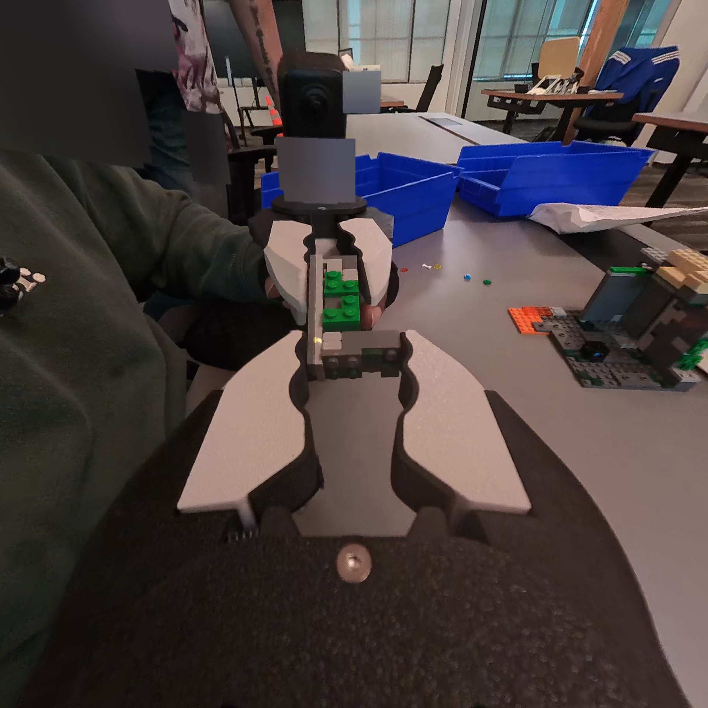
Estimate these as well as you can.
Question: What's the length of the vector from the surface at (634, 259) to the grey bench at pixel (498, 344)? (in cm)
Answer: around 36.2 cm

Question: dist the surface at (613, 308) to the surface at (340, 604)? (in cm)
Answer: around 42.5 cm

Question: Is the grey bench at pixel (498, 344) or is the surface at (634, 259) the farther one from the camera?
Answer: the surface at (634, 259)

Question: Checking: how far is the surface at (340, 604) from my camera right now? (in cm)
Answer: around 4.5 cm

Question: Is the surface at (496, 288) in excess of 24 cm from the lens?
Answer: yes

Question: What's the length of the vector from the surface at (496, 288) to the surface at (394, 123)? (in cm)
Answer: around 126.1 cm

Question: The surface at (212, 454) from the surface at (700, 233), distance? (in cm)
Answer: around 368.1 cm

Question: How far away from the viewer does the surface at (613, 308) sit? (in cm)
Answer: around 33.7 cm

